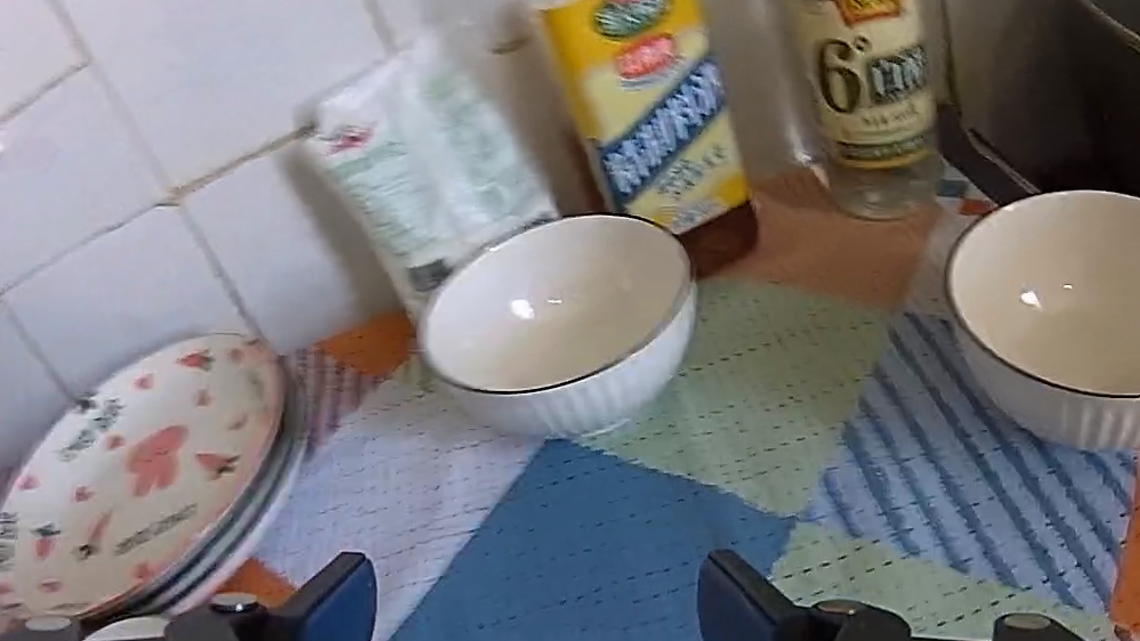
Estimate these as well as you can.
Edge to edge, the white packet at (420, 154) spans 9.2 cm.
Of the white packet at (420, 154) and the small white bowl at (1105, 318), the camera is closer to the small white bowl.
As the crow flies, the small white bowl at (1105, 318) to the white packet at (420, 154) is 32.6 cm.
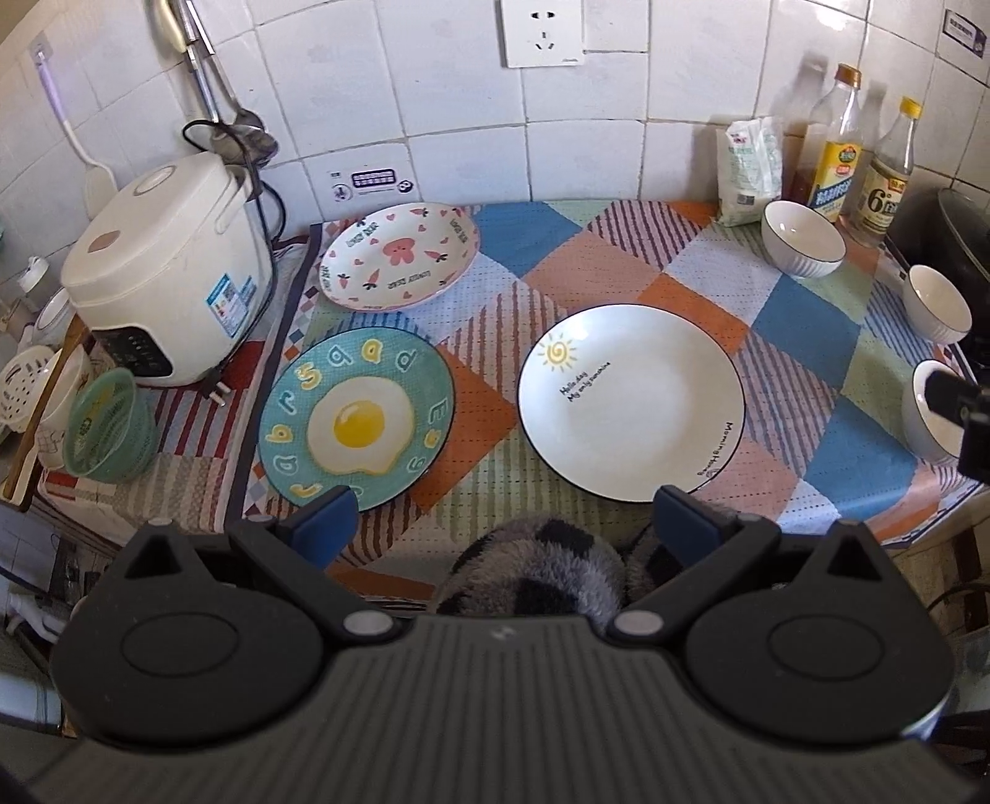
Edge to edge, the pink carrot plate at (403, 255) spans 20.3 cm.
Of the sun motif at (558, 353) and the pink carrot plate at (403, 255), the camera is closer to the sun motif.
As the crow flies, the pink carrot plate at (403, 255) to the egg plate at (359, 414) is 23.5 cm.
